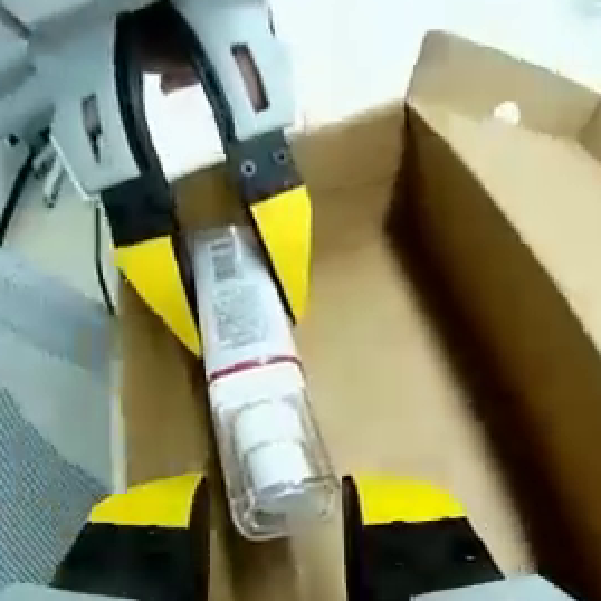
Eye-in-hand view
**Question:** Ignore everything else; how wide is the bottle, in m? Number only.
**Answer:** 0.027

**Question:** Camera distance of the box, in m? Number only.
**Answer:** 0.150

